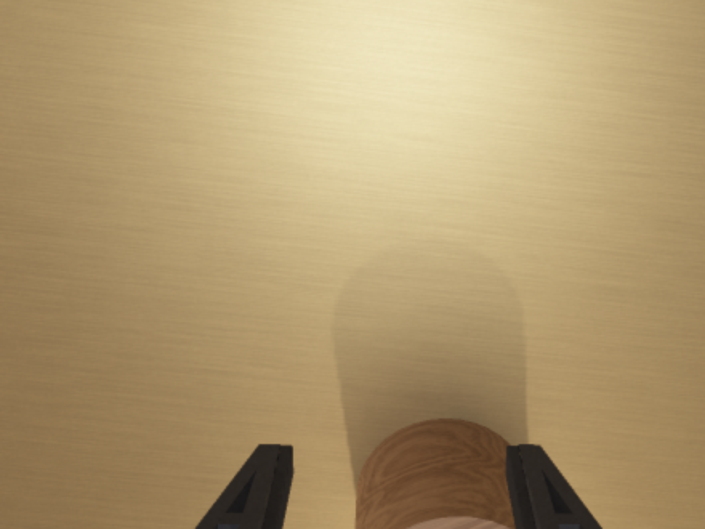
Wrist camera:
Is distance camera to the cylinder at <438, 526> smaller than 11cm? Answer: no
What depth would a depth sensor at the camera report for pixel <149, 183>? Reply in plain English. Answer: Around 22.6cm.
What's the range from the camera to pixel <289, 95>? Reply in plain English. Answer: The depth is 21.9cm.
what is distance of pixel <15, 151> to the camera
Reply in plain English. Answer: Maybe 22.5cm.
